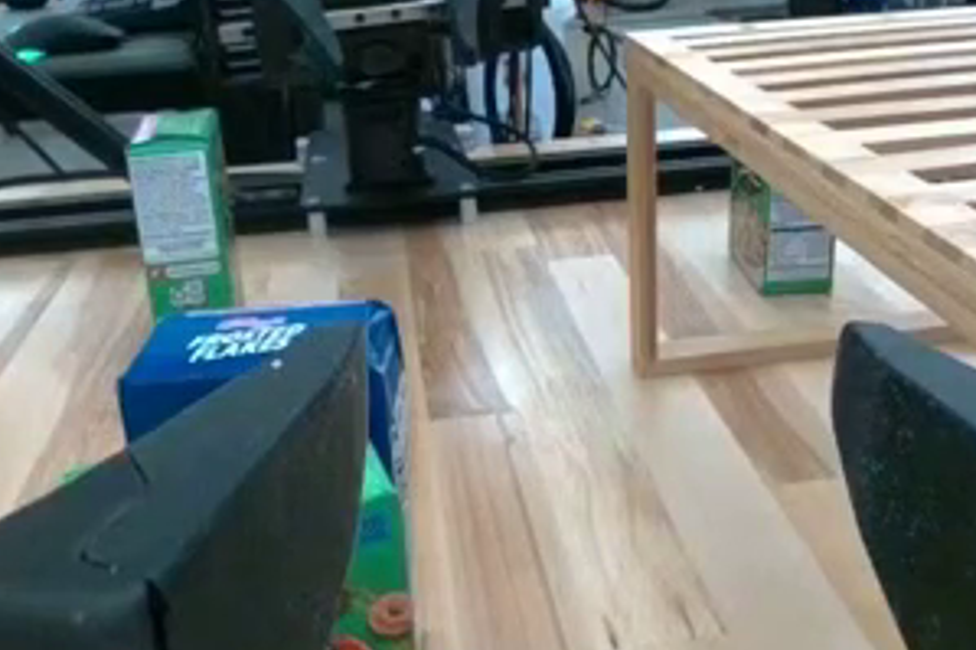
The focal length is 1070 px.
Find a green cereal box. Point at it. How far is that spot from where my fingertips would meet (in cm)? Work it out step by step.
Where the fingertips would meet: pixel (612, 371), depth ≈ 10.9 cm
Green cereal box: pixel (174, 155), depth ≈ 54.3 cm
Forward = object depth - fingertip depth = 54.3 - 10.9 = 43.4 cm
Right of the fingertips ≈ -18.1 cm
Down from the fingertips ≈ -3.6 cm
Straight-line distance = sqrt(forward^2 + right^2 + down^2) = sqrt(43.4^2 + (-18.1)^2 + (-3.6)^2) = 47.2 cm
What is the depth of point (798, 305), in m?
0.60
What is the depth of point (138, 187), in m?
0.55
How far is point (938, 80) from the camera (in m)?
0.36
